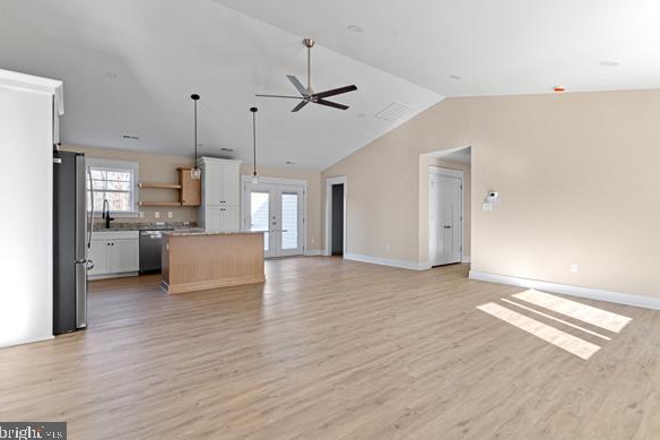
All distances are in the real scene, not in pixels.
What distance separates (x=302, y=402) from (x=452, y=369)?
3.99 ft

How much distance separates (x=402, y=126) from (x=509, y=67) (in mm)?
3443

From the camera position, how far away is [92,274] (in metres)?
6.17

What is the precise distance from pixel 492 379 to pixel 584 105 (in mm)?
4468

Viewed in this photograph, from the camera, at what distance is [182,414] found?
202 cm

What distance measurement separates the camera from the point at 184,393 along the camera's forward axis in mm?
2257

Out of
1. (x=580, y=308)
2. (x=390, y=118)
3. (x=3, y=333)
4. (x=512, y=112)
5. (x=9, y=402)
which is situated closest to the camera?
(x=9, y=402)

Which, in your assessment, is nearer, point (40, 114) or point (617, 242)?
point (40, 114)

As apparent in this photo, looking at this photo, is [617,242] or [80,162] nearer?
[80,162]

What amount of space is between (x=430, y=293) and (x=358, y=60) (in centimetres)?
359

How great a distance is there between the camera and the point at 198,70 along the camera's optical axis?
4.96 meters

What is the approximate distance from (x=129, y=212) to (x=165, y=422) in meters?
6.19

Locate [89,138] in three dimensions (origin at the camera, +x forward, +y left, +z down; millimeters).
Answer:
(6382, 4527, -1536)

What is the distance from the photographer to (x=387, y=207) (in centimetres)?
800

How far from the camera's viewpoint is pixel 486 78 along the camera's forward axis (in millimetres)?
4827

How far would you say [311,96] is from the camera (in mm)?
4335

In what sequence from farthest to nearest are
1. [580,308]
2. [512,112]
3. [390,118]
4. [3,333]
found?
1. [390,118]
2. [512,112]
3. [580,308]
4. [3,333]

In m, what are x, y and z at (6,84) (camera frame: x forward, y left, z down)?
(2.96, 2.83, -1.19)

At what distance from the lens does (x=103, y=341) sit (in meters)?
3.22

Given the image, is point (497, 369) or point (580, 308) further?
point (580, 308)

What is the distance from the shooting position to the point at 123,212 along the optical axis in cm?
699

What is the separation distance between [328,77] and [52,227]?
4061mm

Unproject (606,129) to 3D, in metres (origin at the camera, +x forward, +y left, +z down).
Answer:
(4.66, -3.85, -1.26)
